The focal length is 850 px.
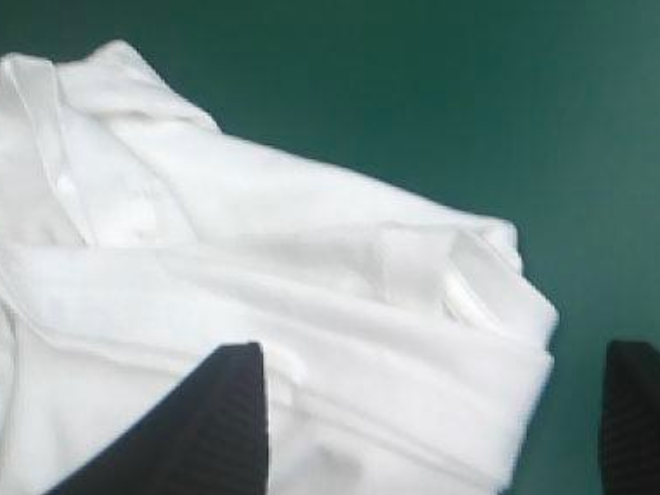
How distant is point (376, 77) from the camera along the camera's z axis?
0.34 meters

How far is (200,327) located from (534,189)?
138 mm

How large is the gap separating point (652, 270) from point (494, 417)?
7.8 centimetres

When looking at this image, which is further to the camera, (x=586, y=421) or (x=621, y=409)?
(x=586, y=421)

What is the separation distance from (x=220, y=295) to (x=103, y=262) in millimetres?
48

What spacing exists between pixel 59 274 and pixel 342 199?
11.5 centimetres

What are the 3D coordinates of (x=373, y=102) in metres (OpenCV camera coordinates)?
(0.017, -0.059, 0.344)

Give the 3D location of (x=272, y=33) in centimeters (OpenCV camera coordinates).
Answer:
(-2.4, -9.1, 36.3)

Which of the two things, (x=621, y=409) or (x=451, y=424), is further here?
(x=451, y=424)

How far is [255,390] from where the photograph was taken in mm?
117

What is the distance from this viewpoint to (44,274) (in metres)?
0.35

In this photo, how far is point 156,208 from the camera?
0.35 metres

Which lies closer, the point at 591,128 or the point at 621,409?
the point at 621,409

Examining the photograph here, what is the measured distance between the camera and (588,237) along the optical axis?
1.012 feet

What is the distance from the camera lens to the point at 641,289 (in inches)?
11.82

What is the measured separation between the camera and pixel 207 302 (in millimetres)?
340

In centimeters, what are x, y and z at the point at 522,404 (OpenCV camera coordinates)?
(7.0, 5.7, 31.1)

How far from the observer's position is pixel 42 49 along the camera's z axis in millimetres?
401

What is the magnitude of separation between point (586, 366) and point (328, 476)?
105 mm

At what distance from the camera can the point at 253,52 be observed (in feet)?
1.20

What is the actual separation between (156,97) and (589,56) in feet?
0.58
